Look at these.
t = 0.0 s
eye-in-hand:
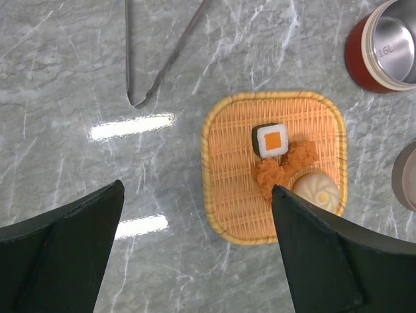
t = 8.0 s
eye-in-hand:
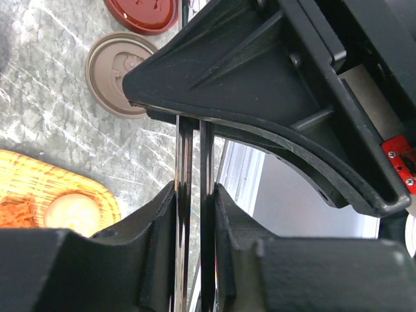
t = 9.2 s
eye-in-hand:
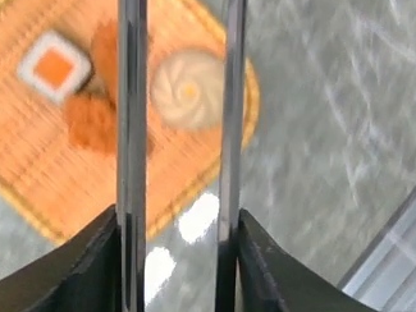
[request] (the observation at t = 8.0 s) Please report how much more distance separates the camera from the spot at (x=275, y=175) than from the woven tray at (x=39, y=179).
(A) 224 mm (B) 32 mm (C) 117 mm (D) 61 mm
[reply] (A) 224 mm
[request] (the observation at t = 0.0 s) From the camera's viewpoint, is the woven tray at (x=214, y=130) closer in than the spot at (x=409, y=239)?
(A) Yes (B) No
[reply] (A) Yes
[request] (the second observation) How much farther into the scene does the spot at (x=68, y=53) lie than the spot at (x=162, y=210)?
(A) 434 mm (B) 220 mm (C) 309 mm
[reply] (B) 220 mm
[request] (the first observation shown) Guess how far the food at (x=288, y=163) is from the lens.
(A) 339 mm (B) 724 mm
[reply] (A) 339 mm
